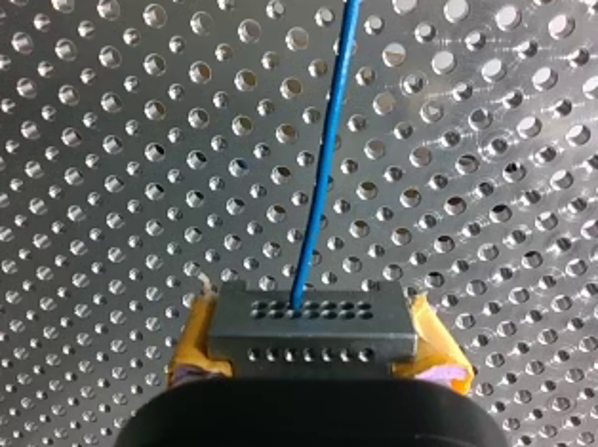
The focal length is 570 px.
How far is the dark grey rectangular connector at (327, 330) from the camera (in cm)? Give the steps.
Real size ≈ 4.1 cm
Endpoints: (210, 329), (414, 331)
Apparent size = √((414 − 210)² + (331 − 329)²) = 204 px
Distance = focal length × real size ÷ apparent size = 570 × 4.1 ÷ 204 = 11.5 cm
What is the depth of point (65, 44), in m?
0.25
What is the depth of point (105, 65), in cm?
25.2
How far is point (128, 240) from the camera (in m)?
0.29
